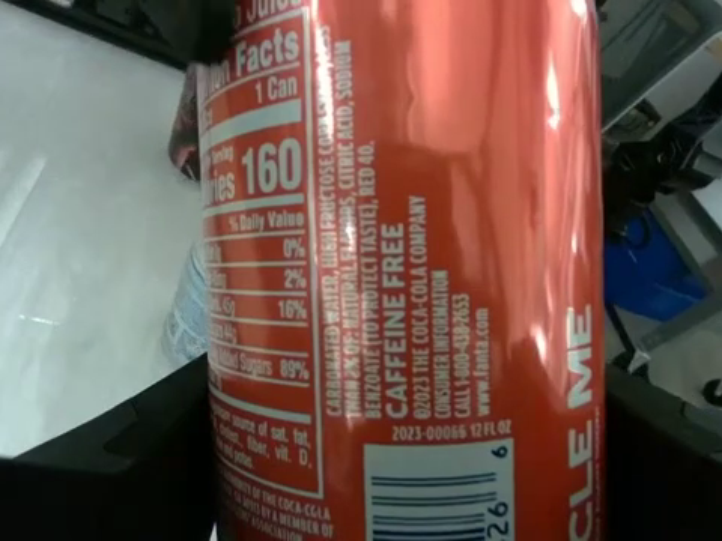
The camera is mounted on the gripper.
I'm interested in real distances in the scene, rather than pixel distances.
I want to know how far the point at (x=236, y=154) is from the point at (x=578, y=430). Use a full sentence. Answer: The actual distance between the point at (x=236, y=154) and the point at (x=578, y=430) is close to 2.4 in.
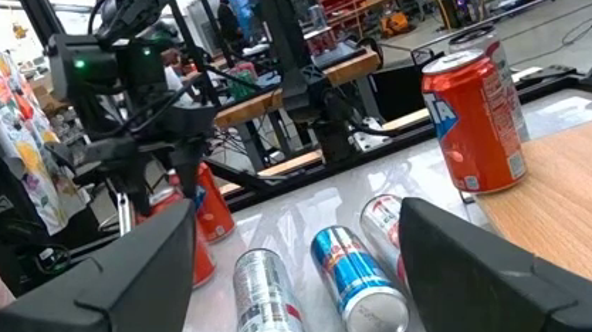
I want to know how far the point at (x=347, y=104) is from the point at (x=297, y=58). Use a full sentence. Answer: The actual distance between the point at (x=347, y=104) and the point at (x=297, y=58) is close to 4.4 in.
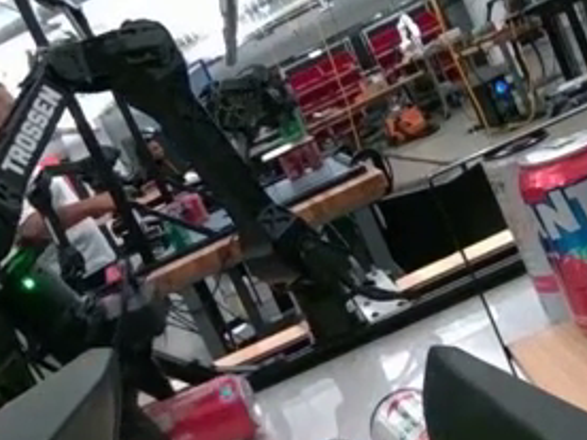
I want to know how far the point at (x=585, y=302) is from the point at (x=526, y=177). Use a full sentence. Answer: The actual distance between the point at (x=585, y=302) and the point at (x=526, y=177) is close to 3.5 in.
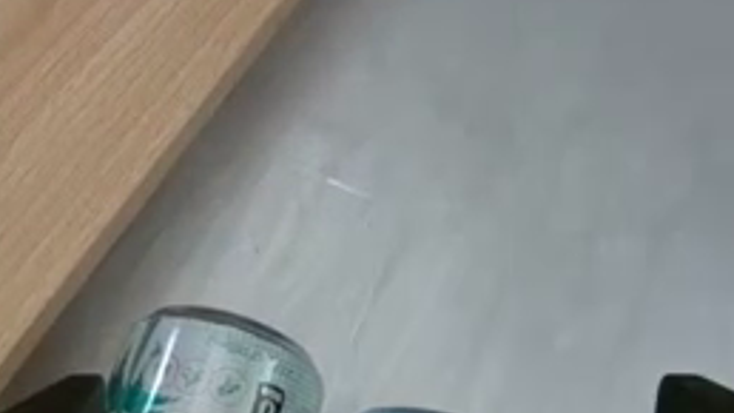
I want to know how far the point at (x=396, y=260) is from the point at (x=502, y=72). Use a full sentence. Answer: The actual distance between the point at (x=396, y=260) and the point at (x=502, y=72) is close to 3.7 in.
